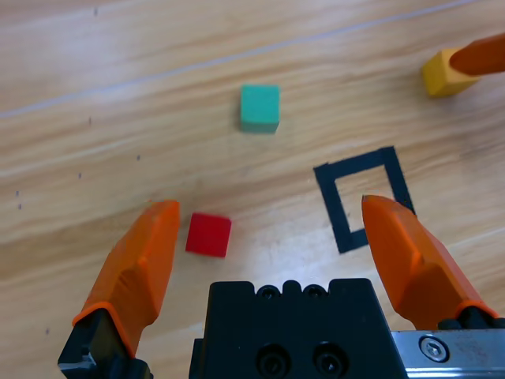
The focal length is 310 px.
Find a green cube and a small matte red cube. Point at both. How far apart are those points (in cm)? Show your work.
Green cube: pixel (260, 114), depth: about 32.1 cm
Small matte red cube: pixel (209, 230), depth: about 30.7 cm
Difference in the image plane: about 12.9 cm
Depth difference = 32.1 - 30.7 = 1.4 cm
Total distance = sqrt(difference in the image plane^2 + depth difference^2) = sqrt(12.9^2 + 1.4^2) = 13.0 cm
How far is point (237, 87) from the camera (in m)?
0.365
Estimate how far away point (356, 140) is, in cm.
36.6
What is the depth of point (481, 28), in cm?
39.0
